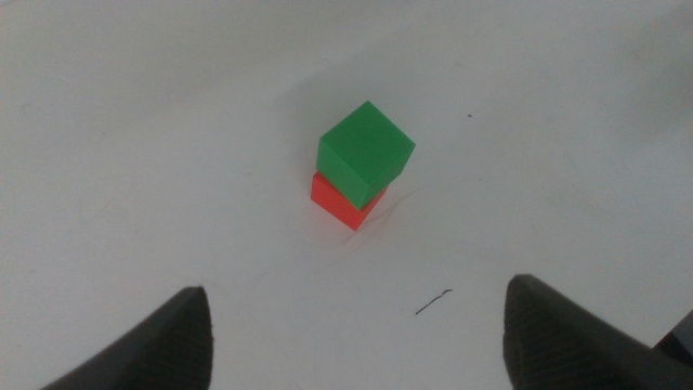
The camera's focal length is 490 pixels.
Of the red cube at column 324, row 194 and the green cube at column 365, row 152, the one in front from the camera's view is the green cube.
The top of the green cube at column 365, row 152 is eleven centimetres above the tabletop.
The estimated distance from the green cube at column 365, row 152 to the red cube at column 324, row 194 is eight centimetres.
